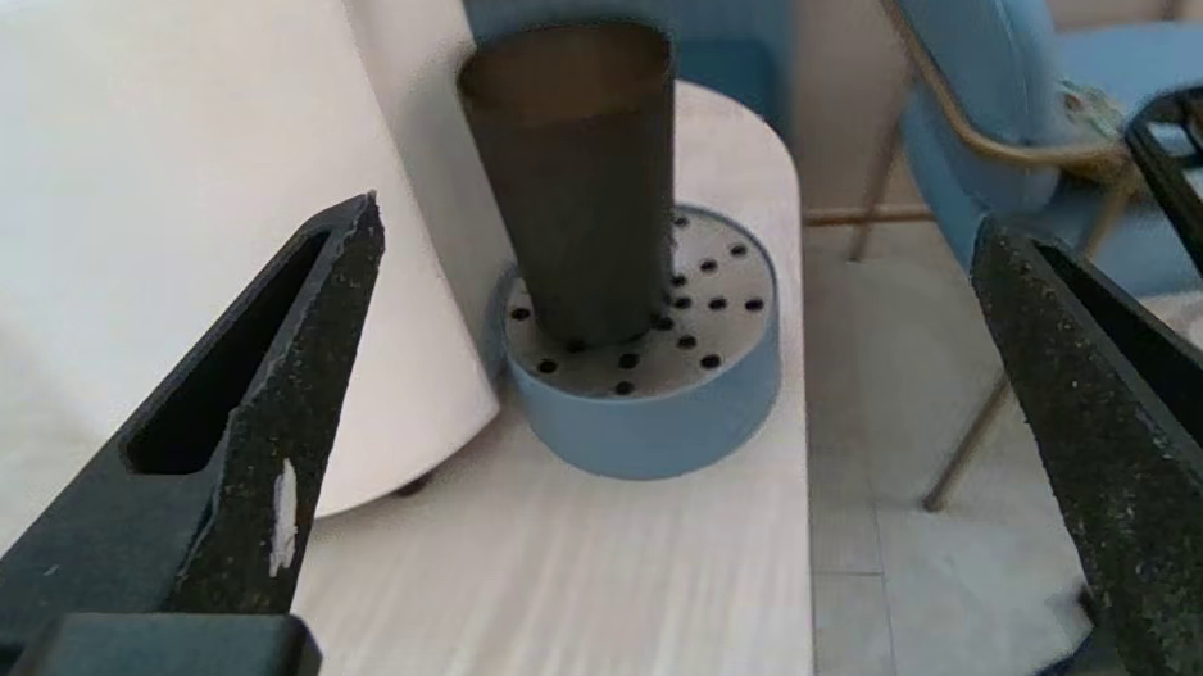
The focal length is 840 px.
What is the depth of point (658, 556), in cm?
32.9
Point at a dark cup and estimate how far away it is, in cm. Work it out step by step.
Location: (563, 85)
Opposite edges: (566, 25), (566, 343)
Span in pixels = 343 - 25 = 318 px
Real span ≈ 13.0 cm
Depth = focal length * real span / span in pixels = 840 * 13.0 / 318 = 34.3 cm
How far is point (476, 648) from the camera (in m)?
0.313
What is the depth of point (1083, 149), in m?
0.780
